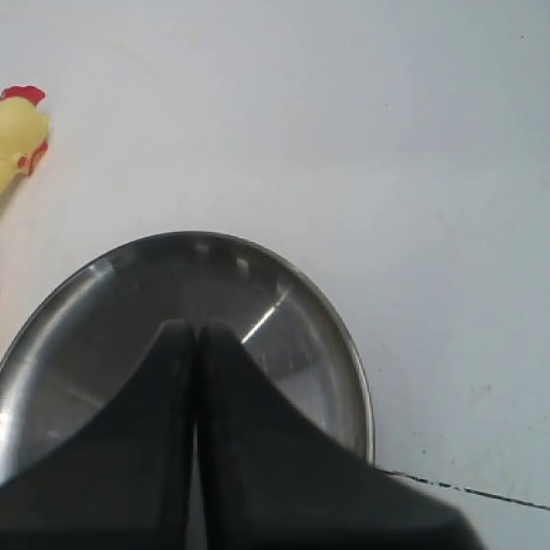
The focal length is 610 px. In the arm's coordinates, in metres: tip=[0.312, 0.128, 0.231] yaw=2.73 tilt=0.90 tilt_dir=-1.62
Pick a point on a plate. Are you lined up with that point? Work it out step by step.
Plate: at (101, 326)
Spot straight below the gripper: (373, 488)
Gap right in the image ≈ -0.177 m
Gap up in the image ≈ 0.110 m
Image right, in the arm's axes = (cos(yaw), sin(yaw)) = (cos(2.73), sin(2.73)) = (-0.916, 0.400)
Image up, in the arm's axes = (-sin(yaw), cos(yaw)) = (-0.400, -0.916)
Move = gap right × image right + gap up × image up = -0.177 × (-0.916, 0.400) + 0.110 × (-0.400, -0.916) = (0.118, -0.172) m
Target = tip + move = (0.312, 0.128) + (0.118, -0.172) = (0.430, -0.044) m
Length of the move = √(0.118² + (-0.172)²) = 0.209 m
Lined up (within 0.02 m)? 0.209 ≥ 0.02, so no
